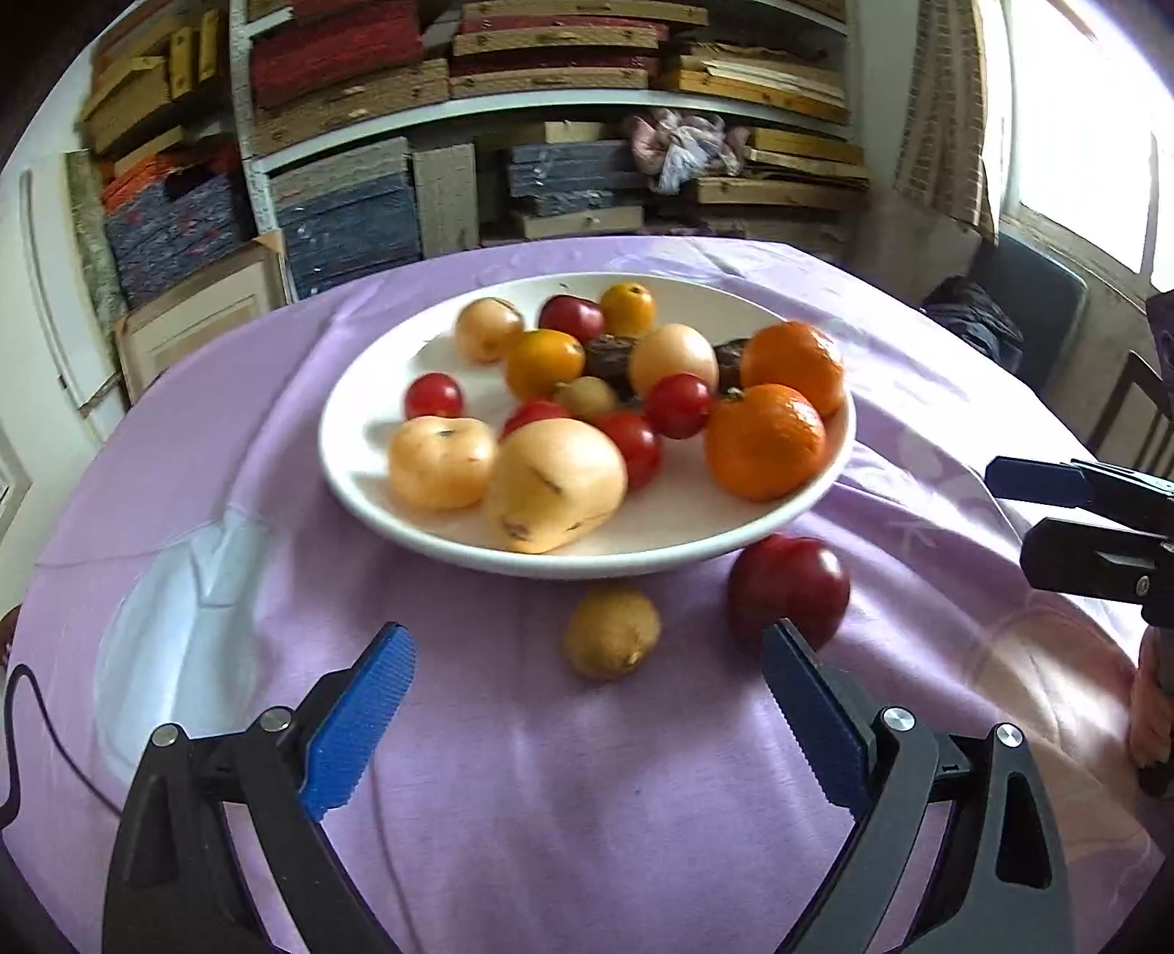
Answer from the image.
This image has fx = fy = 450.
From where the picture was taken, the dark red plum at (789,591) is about 0.118 metres away.
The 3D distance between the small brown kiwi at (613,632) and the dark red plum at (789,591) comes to 0.052 metres.
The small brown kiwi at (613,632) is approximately 0.032 metres in width.
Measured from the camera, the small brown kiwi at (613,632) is 0.125 metres away.
